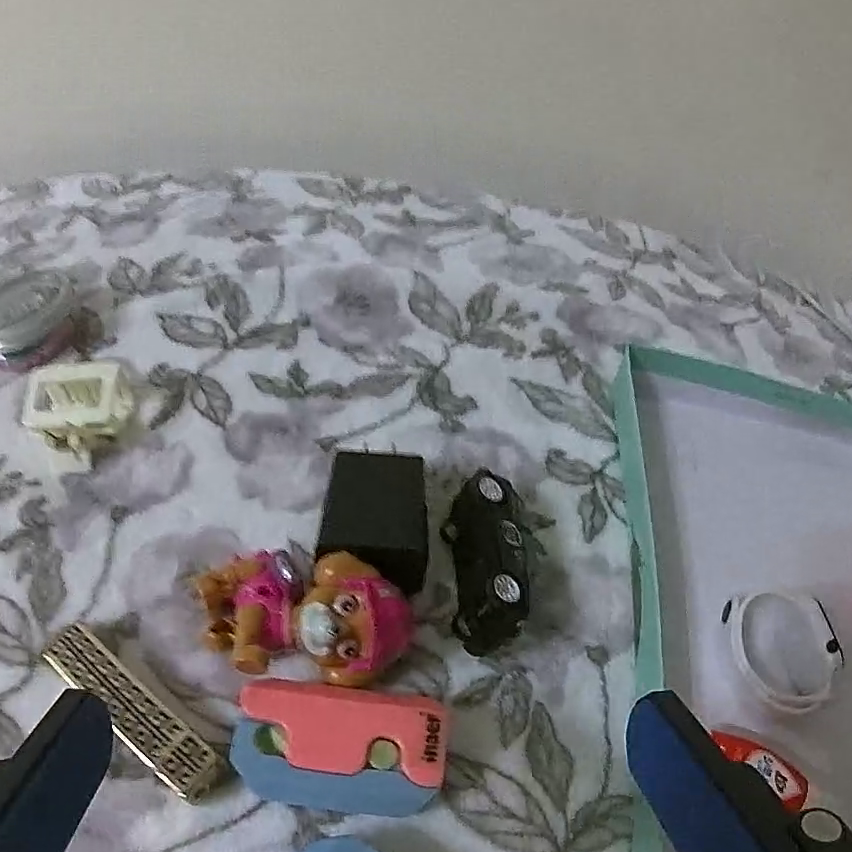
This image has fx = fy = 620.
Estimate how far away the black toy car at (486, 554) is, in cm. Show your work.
Physical size ≈ 6.8 cm
Edge pixels: (477, 470), (498, 648)
Size in the image = √((498 - 477)² + (648 - 470)²) = 179 px
Depth = focal length × physical size / size in the image = 620 × 6.8 / 179 = 23.6 cm
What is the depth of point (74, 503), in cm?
26.3
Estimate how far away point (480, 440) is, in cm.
28.8
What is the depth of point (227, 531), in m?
0.257
